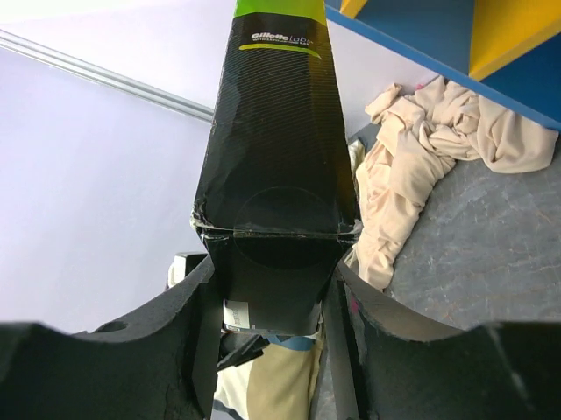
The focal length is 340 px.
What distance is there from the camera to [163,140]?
35.43 inches

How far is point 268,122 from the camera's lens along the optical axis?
11.2cm

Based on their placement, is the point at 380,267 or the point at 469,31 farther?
the point at 380,267

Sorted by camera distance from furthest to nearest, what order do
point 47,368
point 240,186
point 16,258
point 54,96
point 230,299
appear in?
point 54,96 > point 16,258 > point 230,299 > point 240,186 > point 47,368

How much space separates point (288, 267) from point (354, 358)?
3.6 centimetres

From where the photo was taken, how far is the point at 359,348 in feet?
0.269

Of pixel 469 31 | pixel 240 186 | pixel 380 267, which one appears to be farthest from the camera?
pixel 380 267

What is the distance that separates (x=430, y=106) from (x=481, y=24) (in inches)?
10.03

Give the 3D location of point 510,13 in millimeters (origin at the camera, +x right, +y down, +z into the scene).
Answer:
(190, -163, 279)

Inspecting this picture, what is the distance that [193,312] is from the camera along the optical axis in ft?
0.290

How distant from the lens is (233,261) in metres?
0.112

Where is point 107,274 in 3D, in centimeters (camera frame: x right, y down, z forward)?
(-40.9, 15.1, 81.2)

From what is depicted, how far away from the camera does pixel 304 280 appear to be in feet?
0.393

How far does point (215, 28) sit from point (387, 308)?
0.675 meters

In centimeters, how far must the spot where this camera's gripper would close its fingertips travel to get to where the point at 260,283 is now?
2.8

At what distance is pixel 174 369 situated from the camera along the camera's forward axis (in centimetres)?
7.2

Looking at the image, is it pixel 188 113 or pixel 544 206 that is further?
pixel 188 113

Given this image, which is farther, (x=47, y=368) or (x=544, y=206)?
(x=544, y=206)

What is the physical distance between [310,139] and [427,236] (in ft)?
1.469

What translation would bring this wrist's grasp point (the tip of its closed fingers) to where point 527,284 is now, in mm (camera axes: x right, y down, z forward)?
(255, 55, 197)

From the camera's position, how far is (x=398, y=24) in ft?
0.947

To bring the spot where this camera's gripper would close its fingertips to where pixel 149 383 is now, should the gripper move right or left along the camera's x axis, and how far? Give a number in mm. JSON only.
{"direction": "left", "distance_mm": 21}

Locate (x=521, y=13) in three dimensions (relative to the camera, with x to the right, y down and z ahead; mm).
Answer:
(191, -156, 268)

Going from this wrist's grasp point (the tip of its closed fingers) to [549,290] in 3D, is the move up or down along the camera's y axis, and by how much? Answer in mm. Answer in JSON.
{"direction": "down", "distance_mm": 56}

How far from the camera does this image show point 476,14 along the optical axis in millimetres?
317

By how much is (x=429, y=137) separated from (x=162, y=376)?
502 millimetres

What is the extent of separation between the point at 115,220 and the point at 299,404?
59.0 cm
